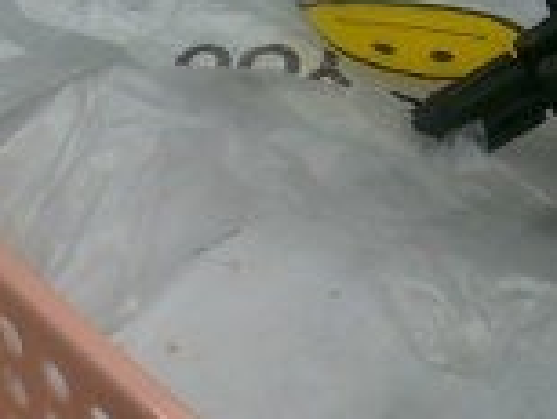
Between the spot at pixel (x=380, y=213) and the spot at pixel (x=9, y=49), the one that lies farther from the camera is the spot at pixel (x=9, y=49).
The distance from the camera to the spot at pixel (x=63, y=391) is 0.145 metres.
Comparing how far the spot at pixel (x=547, y=187) and the spot at pixel (x=183, y=358) are from the camera, the farther is the spot at pixel (x=547, y=187).
The spot at pixel (x=9, y=49) and the spot at pixel (x=453, y=417) are 0.268 metres apart.
The depth of the spot at pixel (x=387, y=180) exceeds that of the spot at pixel (x=453, y=417) by 0.087 metres.
